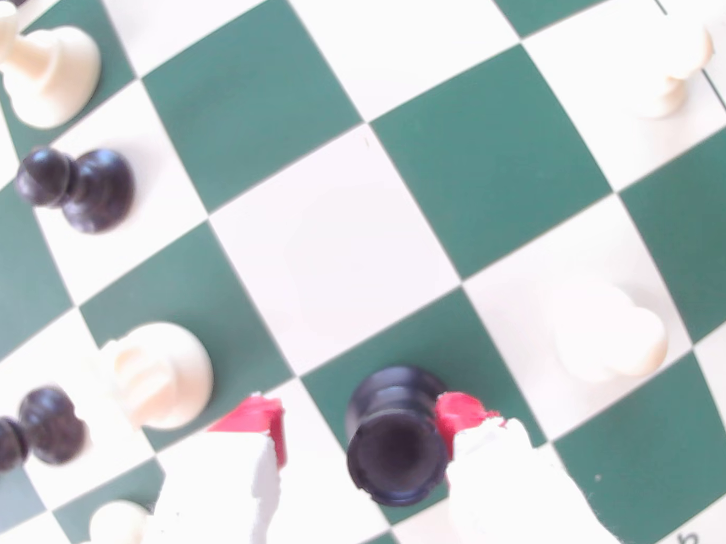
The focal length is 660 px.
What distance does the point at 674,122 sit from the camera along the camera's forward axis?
12.2 centimetres

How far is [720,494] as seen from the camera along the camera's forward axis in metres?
0.12

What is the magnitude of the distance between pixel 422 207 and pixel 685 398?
0.07m

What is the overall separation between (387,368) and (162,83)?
77 millimetres

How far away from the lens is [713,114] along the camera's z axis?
0.398 ft

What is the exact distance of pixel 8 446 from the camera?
0.10 metres

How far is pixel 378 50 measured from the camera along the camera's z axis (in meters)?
0.13

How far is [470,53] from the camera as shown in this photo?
0.13 meters

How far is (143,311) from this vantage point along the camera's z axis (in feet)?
0.43

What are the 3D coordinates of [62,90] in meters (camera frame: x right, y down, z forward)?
(-0.067, -0.041, 0.124)

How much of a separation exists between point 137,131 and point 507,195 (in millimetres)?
79

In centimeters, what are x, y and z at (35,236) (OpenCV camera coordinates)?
(-7.6, -0.9, 13.3)

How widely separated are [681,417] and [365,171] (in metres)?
0.08

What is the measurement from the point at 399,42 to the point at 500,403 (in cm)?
7.6

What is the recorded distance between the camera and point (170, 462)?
12.9 cm

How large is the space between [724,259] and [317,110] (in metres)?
0.09

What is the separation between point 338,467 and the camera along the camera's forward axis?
0.412 ft

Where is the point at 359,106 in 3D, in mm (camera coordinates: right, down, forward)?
(-1, -33, 127)
